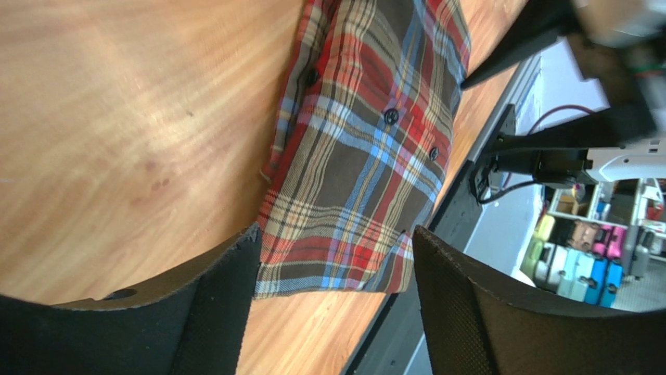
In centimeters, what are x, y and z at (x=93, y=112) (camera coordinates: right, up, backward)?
(-10.7, 3.4, -14.7)

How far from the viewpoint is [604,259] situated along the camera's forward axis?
135.29 inches

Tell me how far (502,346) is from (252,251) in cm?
9.2

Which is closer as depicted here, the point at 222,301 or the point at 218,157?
the point at 222,301

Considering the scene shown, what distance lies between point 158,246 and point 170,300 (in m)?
0.125

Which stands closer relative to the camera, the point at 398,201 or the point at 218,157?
the point at 218,157

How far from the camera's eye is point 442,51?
1.022 feet

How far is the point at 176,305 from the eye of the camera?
71mm

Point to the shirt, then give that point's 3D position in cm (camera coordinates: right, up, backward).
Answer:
(368, 149), at (2.2, 3.0, -24.4)

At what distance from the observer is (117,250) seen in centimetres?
16.4

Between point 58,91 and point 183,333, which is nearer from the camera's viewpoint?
point 183,333

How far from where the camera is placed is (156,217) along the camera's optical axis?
175 millimetres

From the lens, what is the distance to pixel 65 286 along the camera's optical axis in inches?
5.91

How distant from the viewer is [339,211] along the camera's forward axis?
9.51 inches

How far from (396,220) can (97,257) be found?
216 millimetres

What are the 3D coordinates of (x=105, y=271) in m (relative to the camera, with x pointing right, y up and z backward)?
(-0.112, -0.039, -0.162)

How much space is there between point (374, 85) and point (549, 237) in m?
4.353

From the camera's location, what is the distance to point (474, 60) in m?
0.455
